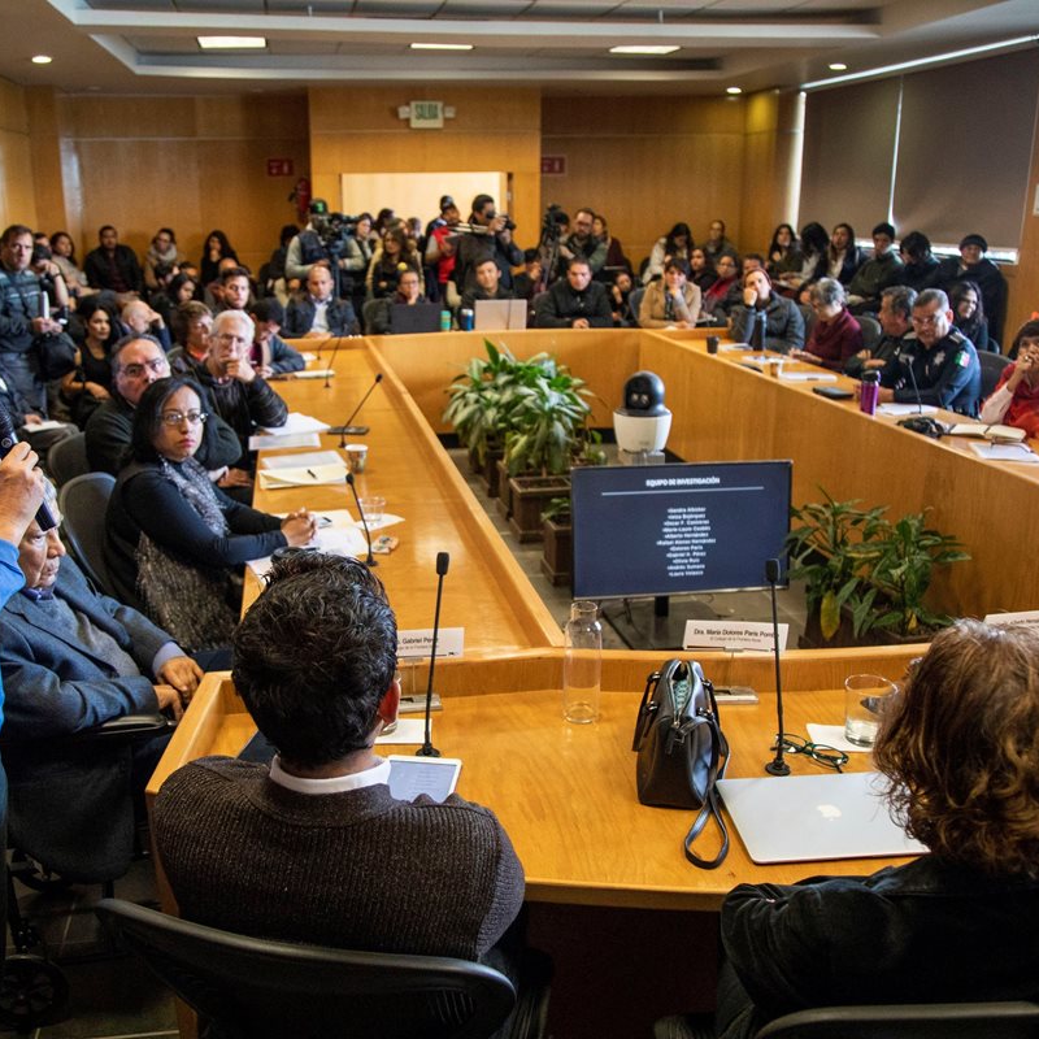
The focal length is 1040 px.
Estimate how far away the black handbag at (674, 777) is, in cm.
159.1
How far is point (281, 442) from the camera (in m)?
4.145
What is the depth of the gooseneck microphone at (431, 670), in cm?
176.7
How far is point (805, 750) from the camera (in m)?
1.744
